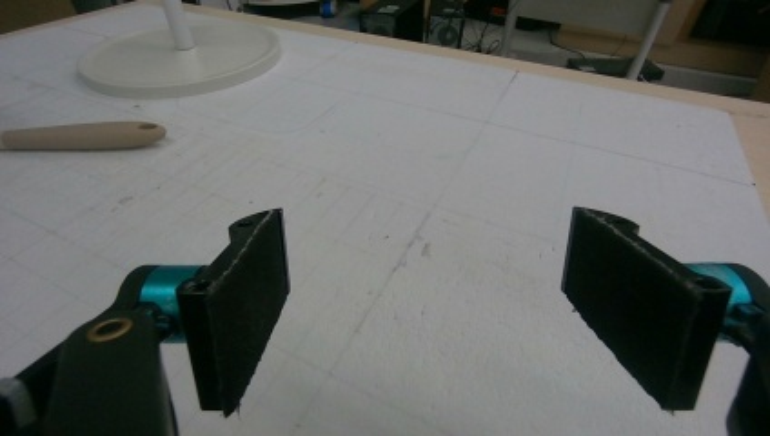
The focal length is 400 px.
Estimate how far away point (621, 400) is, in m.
0.166
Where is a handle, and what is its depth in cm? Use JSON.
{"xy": [117, 135], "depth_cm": 29.3}
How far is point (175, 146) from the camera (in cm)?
30.8
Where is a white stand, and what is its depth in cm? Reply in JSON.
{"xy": [157, 64], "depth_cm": 40.6}
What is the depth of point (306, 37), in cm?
50.2
